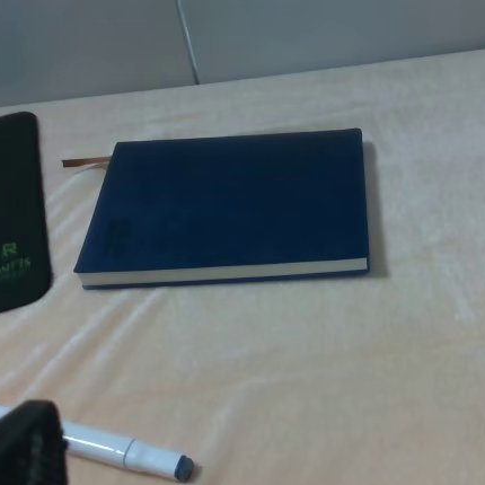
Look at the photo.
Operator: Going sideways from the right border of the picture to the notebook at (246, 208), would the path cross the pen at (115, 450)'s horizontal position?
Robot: no
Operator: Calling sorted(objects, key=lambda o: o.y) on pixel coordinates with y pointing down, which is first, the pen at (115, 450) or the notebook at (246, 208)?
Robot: the notebook
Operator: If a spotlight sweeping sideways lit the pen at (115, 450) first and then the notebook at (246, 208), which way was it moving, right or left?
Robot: right
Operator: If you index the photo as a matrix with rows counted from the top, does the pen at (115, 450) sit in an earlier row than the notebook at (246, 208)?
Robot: no
